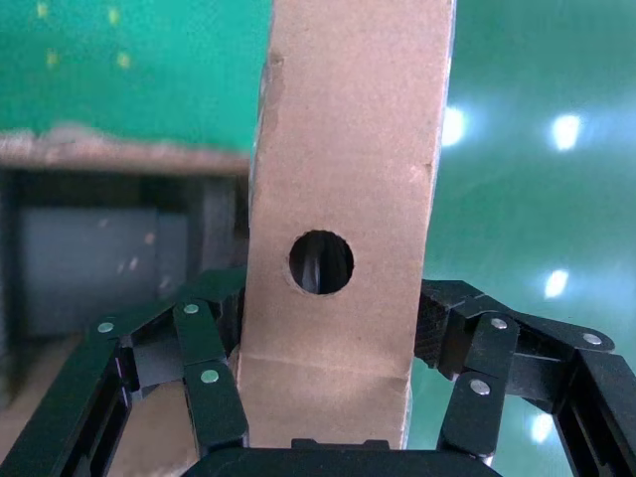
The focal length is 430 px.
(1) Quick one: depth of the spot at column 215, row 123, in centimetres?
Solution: Approx. 57.8 centimetres.
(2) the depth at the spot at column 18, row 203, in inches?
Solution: Approx. 20.1 inches.
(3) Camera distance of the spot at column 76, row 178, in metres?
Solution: Approx. 0.544 metres.
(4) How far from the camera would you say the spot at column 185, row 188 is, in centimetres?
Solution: Approx. 58.8 centimetres.
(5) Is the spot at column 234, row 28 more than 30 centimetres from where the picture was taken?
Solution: Yes.
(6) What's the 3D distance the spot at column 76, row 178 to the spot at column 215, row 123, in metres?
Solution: Approx. 0.194 metres.
